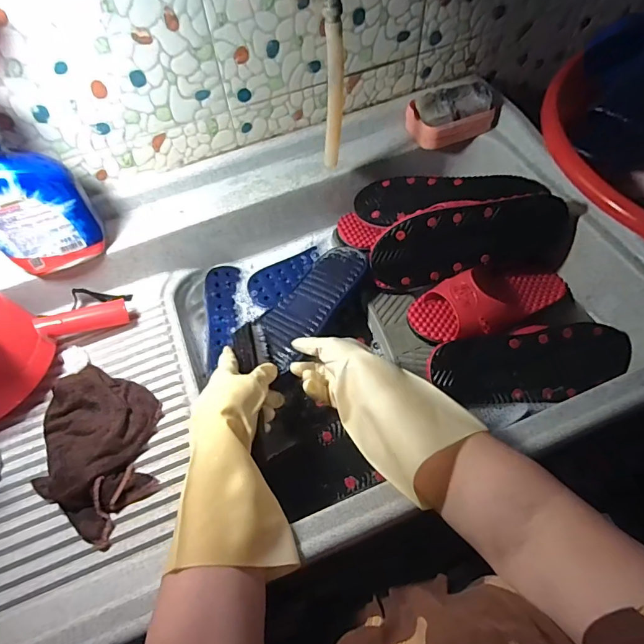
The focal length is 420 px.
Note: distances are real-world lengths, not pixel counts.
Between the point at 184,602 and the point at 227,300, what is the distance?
43.7 cm

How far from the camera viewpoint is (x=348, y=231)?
0.677 meters

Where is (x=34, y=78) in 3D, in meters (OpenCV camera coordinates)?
(-0.322, -0.269, 0.493)

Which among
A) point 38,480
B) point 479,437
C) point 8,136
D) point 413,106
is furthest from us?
point 413,106

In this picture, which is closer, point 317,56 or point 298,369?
point 298,369

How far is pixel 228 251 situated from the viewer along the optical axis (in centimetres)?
67.8

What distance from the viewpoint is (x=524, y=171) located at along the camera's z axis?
25.22 inches

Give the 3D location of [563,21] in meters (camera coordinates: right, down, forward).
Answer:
(0.387, -0.476, 0.722)

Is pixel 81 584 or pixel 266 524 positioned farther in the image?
pixel 81 584

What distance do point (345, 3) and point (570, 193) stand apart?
1.256 feet

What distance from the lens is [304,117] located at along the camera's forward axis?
2.166ft

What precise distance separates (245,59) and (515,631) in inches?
25.55

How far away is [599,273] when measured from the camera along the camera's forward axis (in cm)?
56.8

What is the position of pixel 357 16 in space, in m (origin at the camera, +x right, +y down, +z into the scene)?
(0.046, -0.394, 0.587)

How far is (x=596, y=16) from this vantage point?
72.9cm

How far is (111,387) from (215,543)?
277 mm

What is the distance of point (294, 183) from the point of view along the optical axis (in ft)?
2.131

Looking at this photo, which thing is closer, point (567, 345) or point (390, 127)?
point (567, 345)

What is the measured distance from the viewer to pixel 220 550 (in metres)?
0.321

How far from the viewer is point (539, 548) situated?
0.869 ft

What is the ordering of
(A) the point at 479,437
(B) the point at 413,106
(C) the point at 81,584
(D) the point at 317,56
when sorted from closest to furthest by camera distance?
(A) the point at 479,437
(C) the point at 81,584
(D) the point at 317,56
(B) the point at 413,106

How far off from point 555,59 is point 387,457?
0.770 metres

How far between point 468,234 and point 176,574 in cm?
50.5
